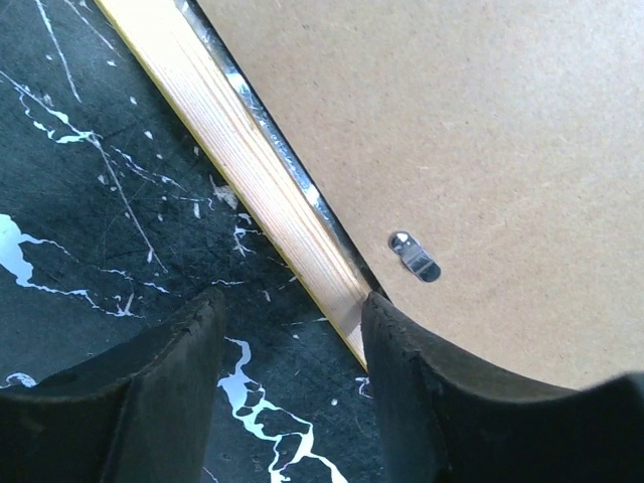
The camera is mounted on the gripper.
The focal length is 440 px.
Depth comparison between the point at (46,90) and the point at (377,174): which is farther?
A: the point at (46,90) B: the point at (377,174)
B
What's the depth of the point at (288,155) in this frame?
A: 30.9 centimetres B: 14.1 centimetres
B
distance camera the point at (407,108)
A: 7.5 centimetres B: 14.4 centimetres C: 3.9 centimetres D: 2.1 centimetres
B
